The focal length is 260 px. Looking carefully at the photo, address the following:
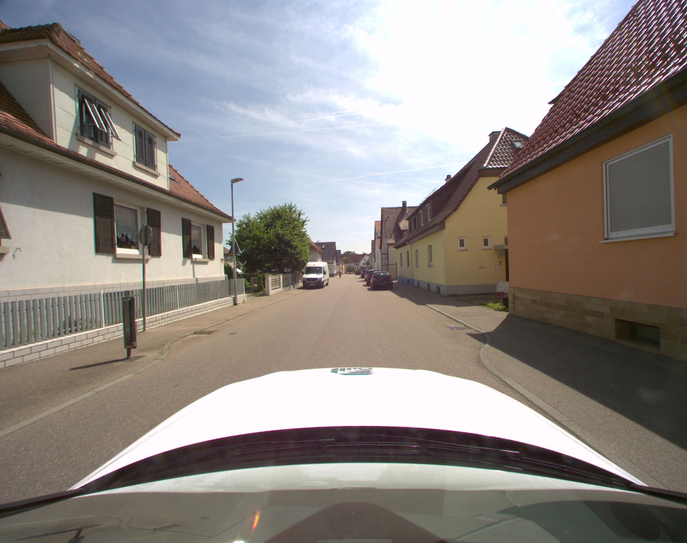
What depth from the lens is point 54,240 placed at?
20.5ft

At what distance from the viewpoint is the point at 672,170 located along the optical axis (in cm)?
365

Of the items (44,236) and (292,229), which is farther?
(292,229)

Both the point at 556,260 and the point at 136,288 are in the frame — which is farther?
the point at 136,288

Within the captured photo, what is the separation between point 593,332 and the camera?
16.3 feet

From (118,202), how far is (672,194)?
1279 cm

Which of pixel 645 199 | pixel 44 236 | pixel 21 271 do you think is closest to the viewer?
pixel 645 199

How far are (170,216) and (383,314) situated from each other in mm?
9121

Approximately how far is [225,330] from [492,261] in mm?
12611

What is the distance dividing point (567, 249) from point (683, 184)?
85.5 inches

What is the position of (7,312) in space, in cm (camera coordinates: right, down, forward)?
(-703, 87, 531)

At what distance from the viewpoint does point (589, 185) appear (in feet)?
16.3

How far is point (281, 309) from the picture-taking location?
11.1 metres

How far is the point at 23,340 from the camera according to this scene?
4868mm

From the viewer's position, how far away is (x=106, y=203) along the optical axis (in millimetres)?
7558

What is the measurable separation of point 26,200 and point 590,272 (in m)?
12.1

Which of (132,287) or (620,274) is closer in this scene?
(620,274)

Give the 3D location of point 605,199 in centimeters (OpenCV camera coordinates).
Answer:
(471, -127, 472)

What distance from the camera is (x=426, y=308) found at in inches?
388

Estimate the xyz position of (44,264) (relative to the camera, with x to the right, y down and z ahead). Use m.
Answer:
(-7.13, -0.13, 6.04)

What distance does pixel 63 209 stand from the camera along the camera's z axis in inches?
255

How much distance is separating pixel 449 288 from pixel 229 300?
11015 millimetres

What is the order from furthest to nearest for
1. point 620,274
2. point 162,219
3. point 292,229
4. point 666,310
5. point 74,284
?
point 292,229 > point 162,219 > point 74,284 > point 620,274 > point 666,310
